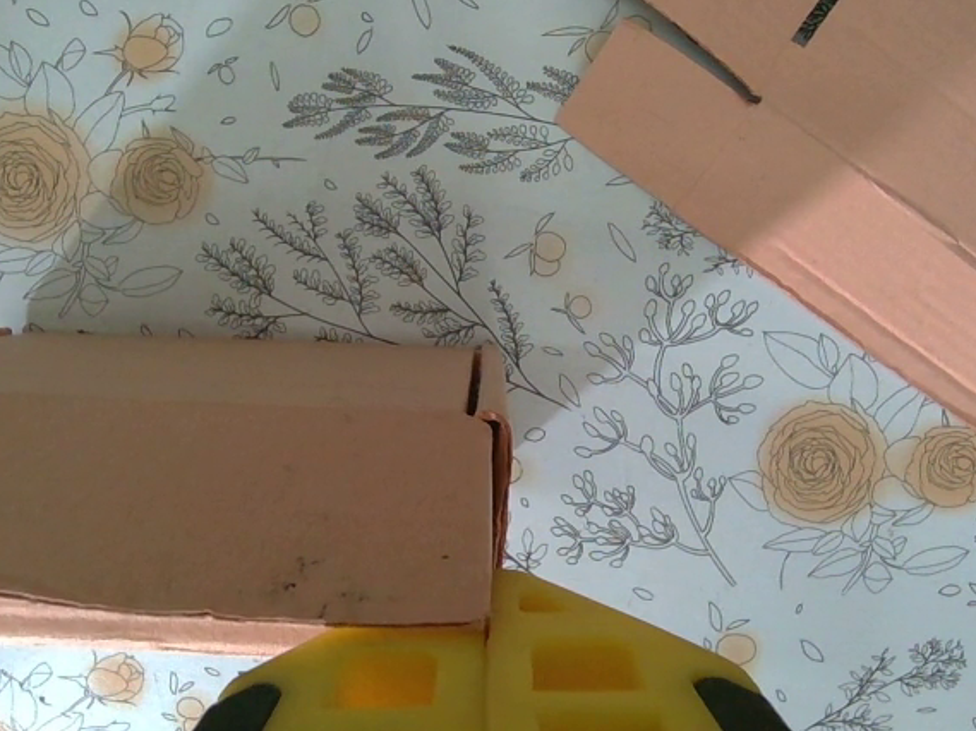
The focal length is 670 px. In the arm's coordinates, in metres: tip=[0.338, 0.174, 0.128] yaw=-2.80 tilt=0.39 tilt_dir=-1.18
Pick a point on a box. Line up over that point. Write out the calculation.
Box: pixel (180, 495)
Spot straight below the gripper: (488, 451)
Gap right in the picture: about -0.039 m
Gap up in the picture: about 0.018 m (measured parallel to the ground, though from here the point appears below the landing spot)
Picture right, in the arm's axes = (cos(yaw), sin(yaw)) = (cos(-2.80), sin(-2.80)) = (-0.942, -0.335)
Picture up, in the arm's axes = (-sin(yaw), cos(yaw)) = (0.335, -0.942)
Move = gap right * picture right + gap up * picture up = -0.039 * (-0.942, -0.335) + 0.018 * (0.335, -0.942) = (0.043, -0.004) m
Target = tip + move = (0.338, 0.174) + (0.043, -0.004) = (0.381, 0.170) m
Length of the move = sqrt(0.043^2 + (-0.004)^2) = 0.043 m
Lined up to begin with (within 0.02 m)? 0.043 >= 0.02, so no
